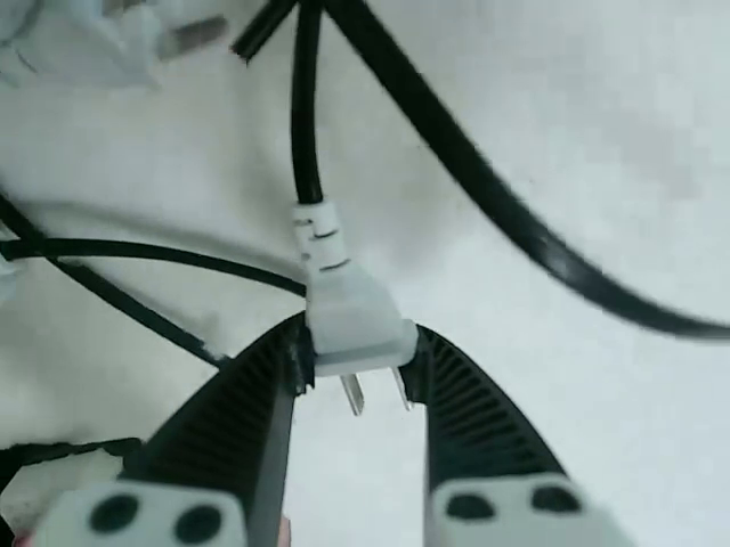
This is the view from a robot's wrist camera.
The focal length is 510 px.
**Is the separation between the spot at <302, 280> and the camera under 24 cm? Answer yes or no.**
yes

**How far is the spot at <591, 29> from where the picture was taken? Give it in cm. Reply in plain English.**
The camera sees the spot at <591, 29> at a depth of 9.4 cm.

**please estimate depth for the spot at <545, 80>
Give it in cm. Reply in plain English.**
Measured from the camera, the spot at <545, 80> is 10.0 cm away.

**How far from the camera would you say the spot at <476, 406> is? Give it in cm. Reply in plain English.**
Seen from the camera, the spot at <476, 406> lies at a depth of 9.9 cm.

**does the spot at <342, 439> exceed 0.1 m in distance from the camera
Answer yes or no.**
yes

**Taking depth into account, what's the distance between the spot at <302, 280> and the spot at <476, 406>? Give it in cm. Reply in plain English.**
Measured in 3D, the distance from the spot at <302, 280> to the spot at <476, 406> is 5.9 cm.

